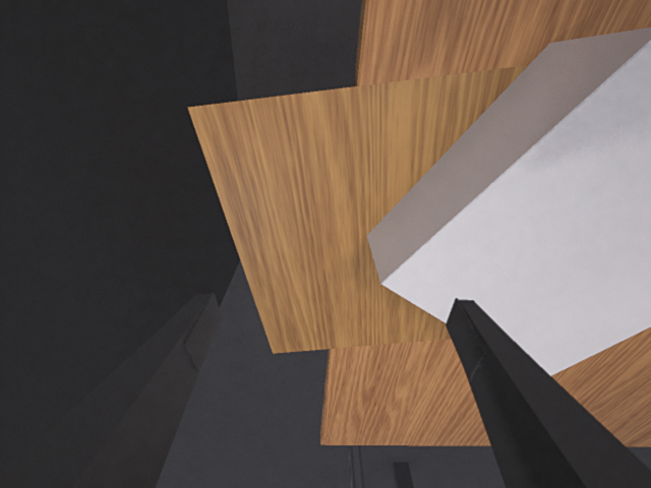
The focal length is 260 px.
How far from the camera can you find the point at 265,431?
7.797 feet

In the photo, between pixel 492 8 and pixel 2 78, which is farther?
pixel 2 78

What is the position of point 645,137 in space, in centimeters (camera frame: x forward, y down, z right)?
(15.1, -6.1, 18.4)

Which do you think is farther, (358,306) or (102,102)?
(102,102)

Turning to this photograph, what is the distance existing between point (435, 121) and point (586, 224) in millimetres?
130

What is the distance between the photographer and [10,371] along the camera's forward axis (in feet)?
0.872

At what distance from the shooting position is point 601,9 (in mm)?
180

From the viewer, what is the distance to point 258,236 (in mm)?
272

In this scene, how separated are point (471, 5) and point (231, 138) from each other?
197 mm

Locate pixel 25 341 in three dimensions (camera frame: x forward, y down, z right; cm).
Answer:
(27.9, 10.3, -31.9)

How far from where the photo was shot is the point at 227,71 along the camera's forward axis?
847 mm

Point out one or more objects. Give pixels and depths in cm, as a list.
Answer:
- box [540,206]: 17.3 cm

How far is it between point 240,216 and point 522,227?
0.768ft

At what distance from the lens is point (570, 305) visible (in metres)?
0.223

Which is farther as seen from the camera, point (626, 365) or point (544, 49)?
point (626, 365)

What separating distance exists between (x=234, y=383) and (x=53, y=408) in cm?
188.7

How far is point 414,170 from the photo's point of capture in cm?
23.7

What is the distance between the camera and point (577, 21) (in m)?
0.183
